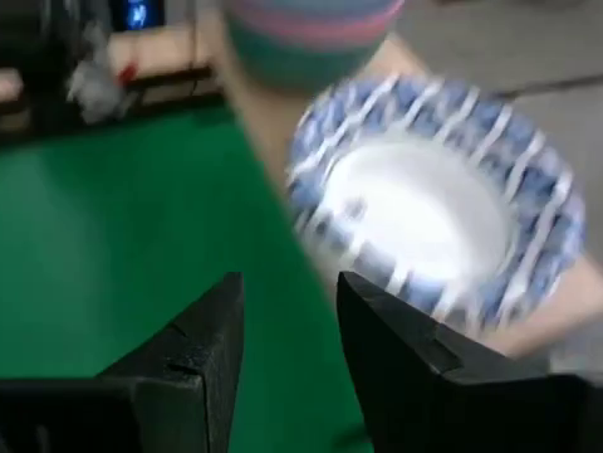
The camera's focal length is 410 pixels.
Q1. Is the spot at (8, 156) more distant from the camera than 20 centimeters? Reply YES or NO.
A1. YES

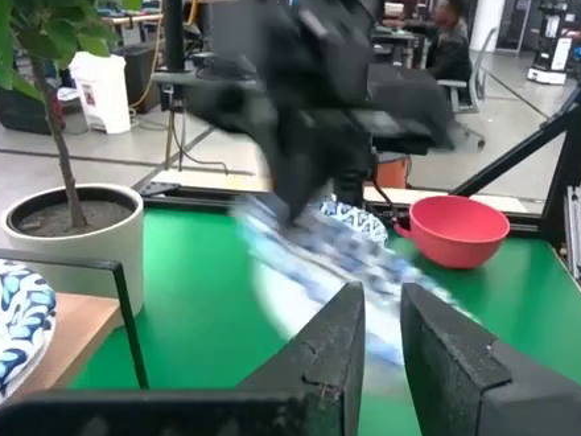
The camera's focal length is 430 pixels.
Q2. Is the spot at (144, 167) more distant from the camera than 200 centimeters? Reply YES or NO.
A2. YES

